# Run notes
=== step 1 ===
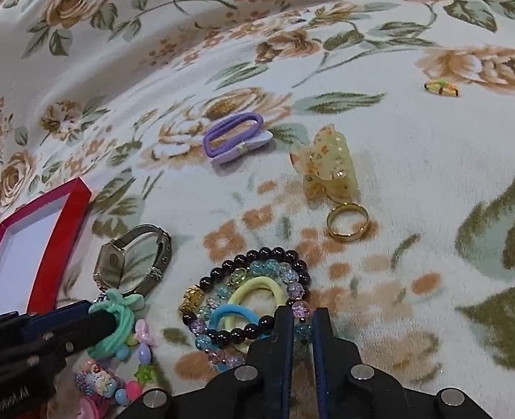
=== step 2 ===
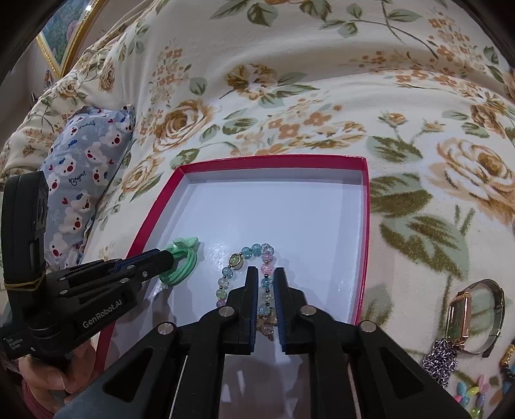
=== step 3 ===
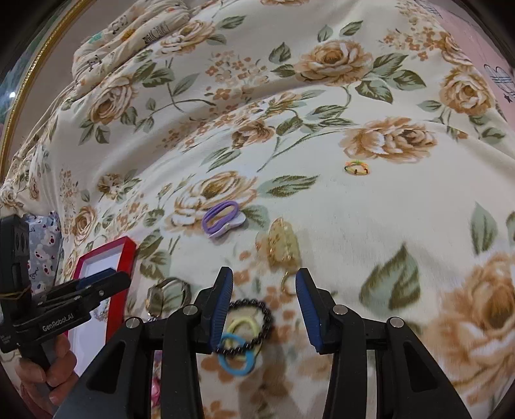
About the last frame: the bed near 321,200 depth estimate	206 mm
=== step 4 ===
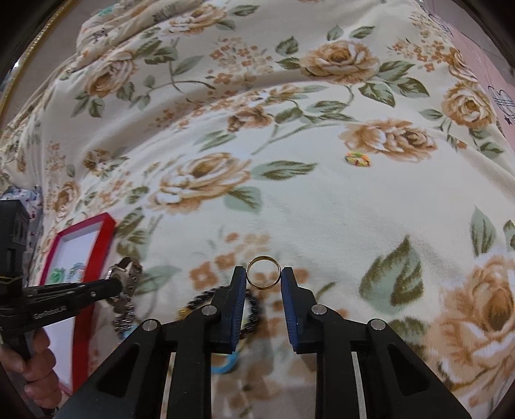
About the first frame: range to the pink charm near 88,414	116 mm
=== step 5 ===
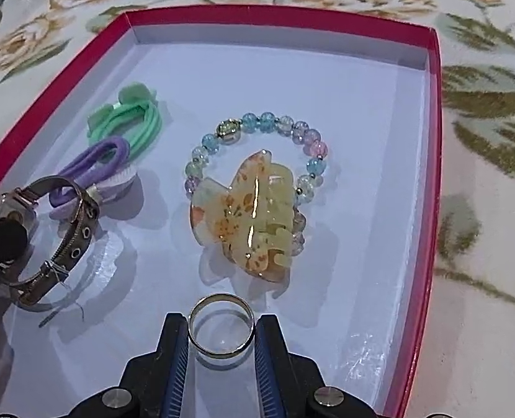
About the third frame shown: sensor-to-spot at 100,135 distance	380 mm
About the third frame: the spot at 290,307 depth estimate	155 mm
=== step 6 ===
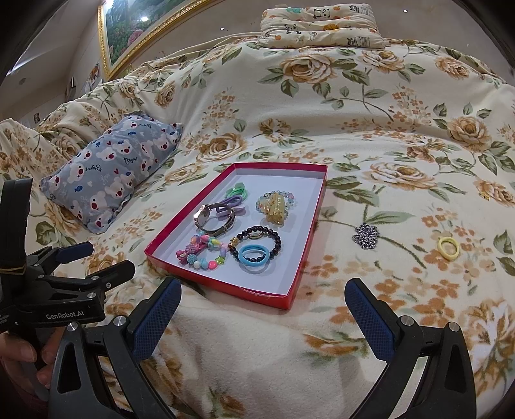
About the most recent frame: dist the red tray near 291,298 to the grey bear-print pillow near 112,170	644 mm
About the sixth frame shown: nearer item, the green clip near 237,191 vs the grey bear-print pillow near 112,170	the green clip
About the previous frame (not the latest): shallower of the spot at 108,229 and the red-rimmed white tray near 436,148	the red-rimmed white tray near 436,148
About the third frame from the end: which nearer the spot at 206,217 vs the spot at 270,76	the spot at 206,217
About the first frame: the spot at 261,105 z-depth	262 mm
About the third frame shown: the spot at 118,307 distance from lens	217 mm
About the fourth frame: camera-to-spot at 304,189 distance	196 mm
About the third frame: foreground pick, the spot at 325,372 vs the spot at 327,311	the spot at 327,311
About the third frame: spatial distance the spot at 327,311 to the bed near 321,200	147 mm
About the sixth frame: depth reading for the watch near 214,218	332 mm
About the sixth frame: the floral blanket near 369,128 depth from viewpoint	491 mm
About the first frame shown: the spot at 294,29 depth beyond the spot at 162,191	122 mm
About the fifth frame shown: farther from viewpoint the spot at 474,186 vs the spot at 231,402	the spot at 474,186
